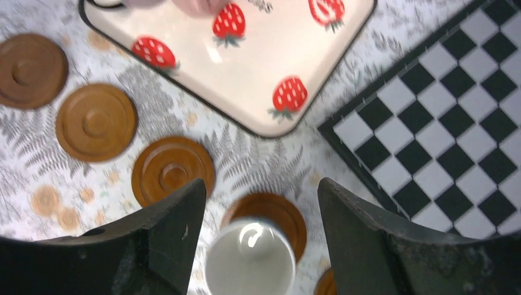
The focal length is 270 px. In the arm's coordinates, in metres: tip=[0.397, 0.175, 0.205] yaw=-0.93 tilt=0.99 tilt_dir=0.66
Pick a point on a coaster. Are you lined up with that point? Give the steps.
Coaster: pixel (33, 58)
Where the gripper would land if lowered straight down: (269, 182)
Gap right in the image ≈ -0.328 m
Gap up in the image ≈ 0.174 m
Image right, in the arm's axes = (cos(yaw), sin(yaw)) = (cos(-0.93), sin(-0.93)) = (0.598, -0.802)
Image up, in the arm's axes = (-sin(yaw), cos(yaw)) = (0.802, 0.598)
Move = gap right · image right + gap up · image up = -0.328 · (0.598, -0.802) + 0.174 · (0.802, 0.598) = (-0.057, 0.367) m
New position = tip + move = (0.397, 0.175) + (-0.057, 0.367) = (0.340, 0.542) m
Distance to move = √((-0.057)² + 0.367²) = 0.371 m
Lined up (within 0.02 m)? 0.371 ≥ 0.02, so no
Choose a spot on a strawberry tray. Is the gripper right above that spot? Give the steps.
Strawberry tray: pixel (252, 58)
Where the gripper would land if lowered straight down: (269, 182)
Gap right in the image ≈ -0.022 m
Gap up in the image ≈ 0.170 m
Image right, in the arm's axes = (cos(yaw), sin(yaw)) = (cos(-0.93), sin(-0.93)) = (0.598, -0.802)
Image up, in the arm's axes = (-sin(yaw), cos(yaw)) = (0.802, 0.598)
Move = gap right · image right + gap up · image up = -0.022 · (0.598, -0.802) + 0.170 · (0.802, 0.598) = (0.123, 0.119) m
New position = tip + move = (0.397, 0.175) + (0.123, 0.119) = (0.520, 0.294) m
Distance to move = √(0.123² + 0.119²) = 0.171 m
Lined up (within 0.02 m)? 0.171 ≥ 0.02, so no
